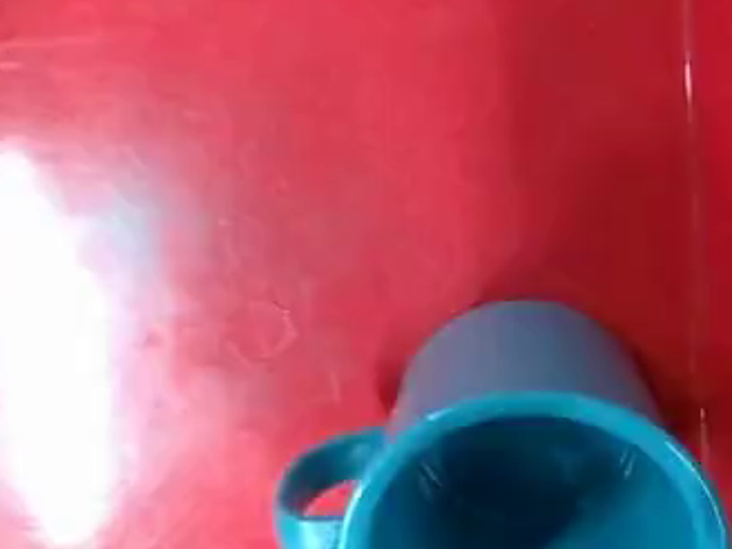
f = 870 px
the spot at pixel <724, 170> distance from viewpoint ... 19.2 centimeters
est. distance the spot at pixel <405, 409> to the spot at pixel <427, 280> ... 5.1 centimeters
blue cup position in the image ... <521, 545>
